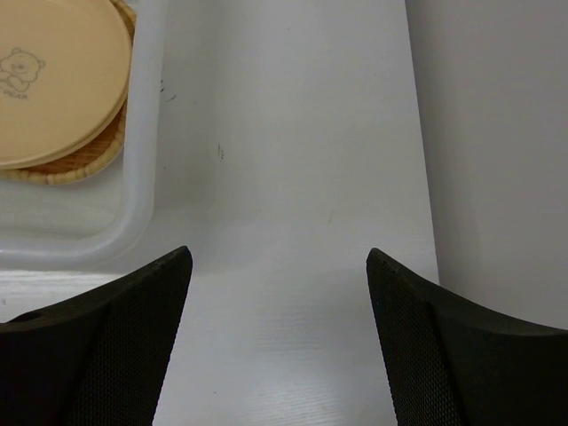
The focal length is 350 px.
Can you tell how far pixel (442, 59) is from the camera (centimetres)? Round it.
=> ~41 centimeters.
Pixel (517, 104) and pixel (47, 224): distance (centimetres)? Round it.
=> ~44 centimeters.
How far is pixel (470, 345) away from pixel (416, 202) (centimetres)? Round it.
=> ~34 centimeters.
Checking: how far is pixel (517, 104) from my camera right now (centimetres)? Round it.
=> ~31 centimeters.
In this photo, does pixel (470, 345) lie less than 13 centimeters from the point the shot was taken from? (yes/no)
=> Yes.
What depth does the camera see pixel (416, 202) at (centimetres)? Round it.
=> ~39 centimeters.
